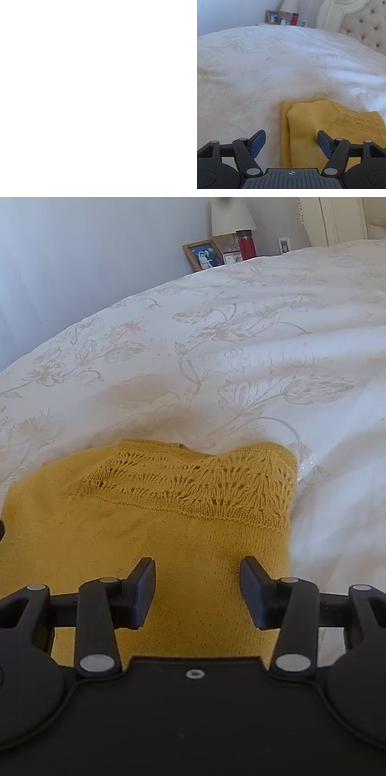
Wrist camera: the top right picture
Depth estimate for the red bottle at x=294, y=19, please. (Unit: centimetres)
I'd estimate 112.5 centimetres.
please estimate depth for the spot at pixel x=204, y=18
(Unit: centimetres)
Estimated at 78.7 centimetres.
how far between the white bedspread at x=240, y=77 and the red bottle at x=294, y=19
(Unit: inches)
Looks like 44.5 inches.
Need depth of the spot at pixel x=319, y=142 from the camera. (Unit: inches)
Roughly 5.1 inches.
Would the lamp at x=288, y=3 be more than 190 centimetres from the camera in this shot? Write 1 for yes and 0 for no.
0
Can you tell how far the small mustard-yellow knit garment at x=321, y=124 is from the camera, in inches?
6.8 inches.
